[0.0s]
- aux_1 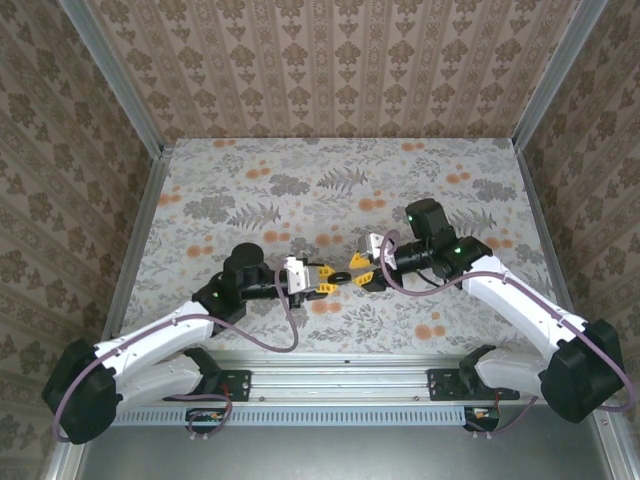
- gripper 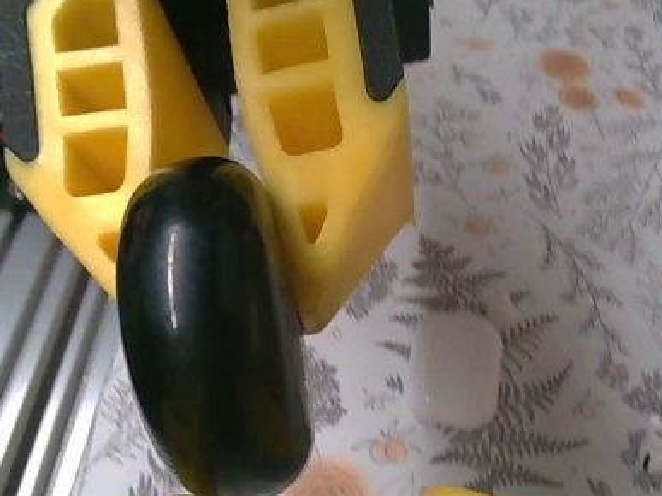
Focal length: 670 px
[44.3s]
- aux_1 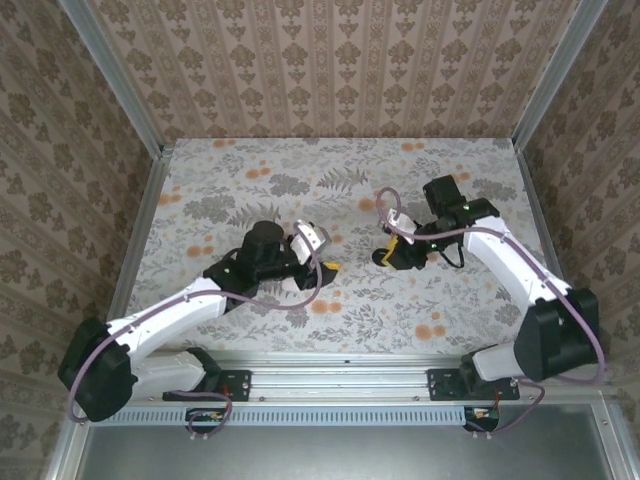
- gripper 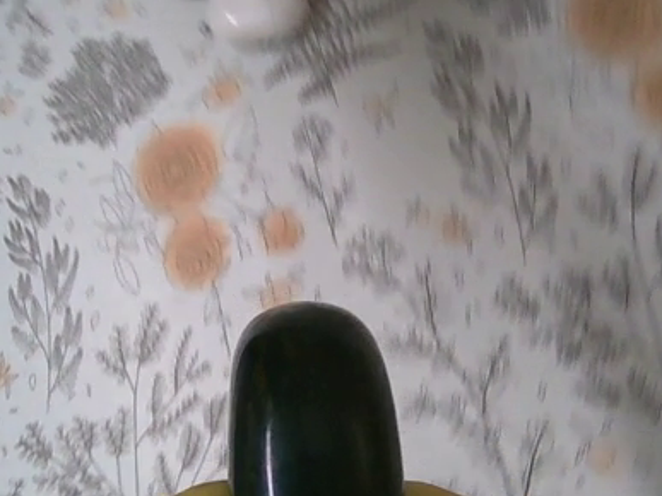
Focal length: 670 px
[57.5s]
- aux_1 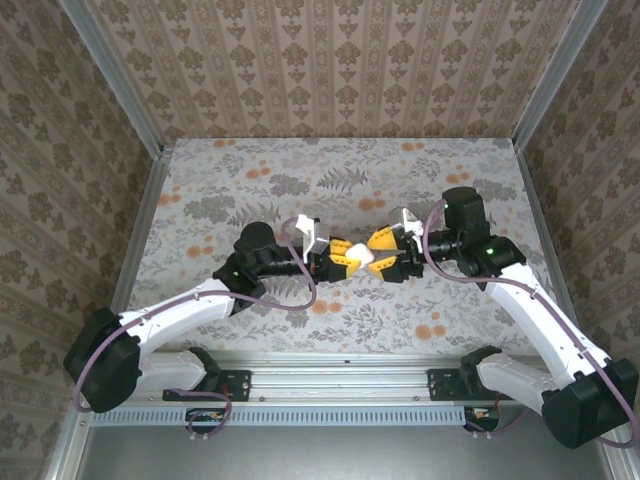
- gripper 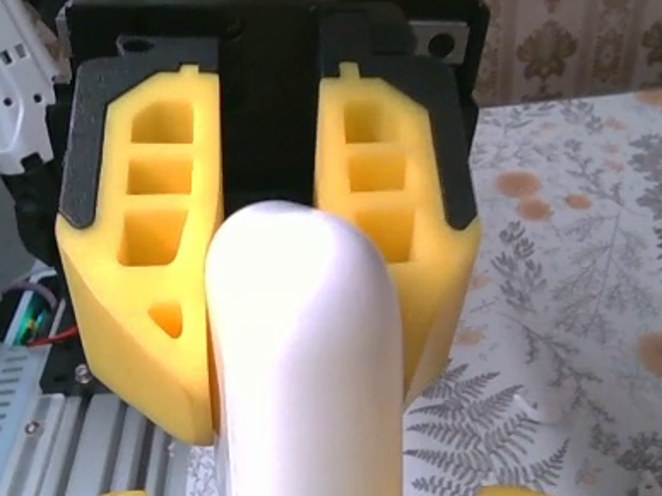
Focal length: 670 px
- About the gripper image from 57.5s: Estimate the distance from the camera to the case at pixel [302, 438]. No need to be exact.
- approximately 78 millimeters
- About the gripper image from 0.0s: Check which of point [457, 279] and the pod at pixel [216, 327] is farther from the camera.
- point [457, 279]
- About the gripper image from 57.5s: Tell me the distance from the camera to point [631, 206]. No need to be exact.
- approximately 574 millimeters
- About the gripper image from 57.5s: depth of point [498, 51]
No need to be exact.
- approximately 774 millimeters
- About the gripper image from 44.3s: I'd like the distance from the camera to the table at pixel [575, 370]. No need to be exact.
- approximately 241 millimeters
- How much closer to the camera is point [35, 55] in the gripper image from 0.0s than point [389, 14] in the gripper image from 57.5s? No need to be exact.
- 31 millimeters
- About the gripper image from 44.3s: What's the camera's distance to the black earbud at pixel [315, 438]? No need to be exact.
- approximately 74 millimeters
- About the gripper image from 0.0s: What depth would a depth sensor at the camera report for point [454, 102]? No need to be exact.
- approximately 487 millimeters
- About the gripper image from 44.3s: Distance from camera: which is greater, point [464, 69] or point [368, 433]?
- point [464, 69]
